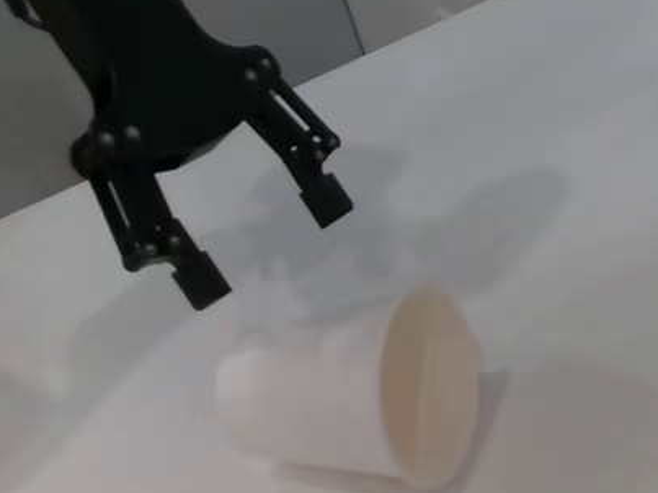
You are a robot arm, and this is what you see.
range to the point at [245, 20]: 2.071 m.
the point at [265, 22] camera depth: 2.085 m.
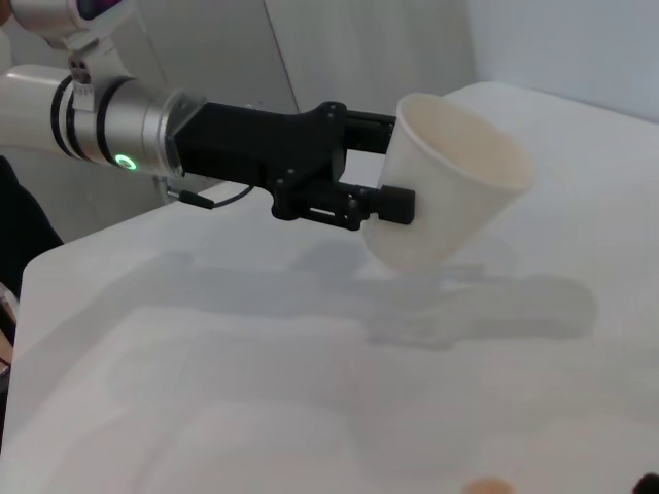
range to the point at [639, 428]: 0.314 m.
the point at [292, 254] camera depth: 0.541 m.
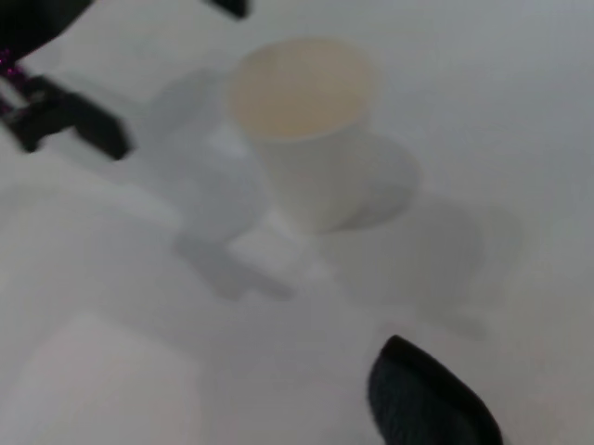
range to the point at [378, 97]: 0.370 m.
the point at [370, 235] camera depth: 0.307 m.
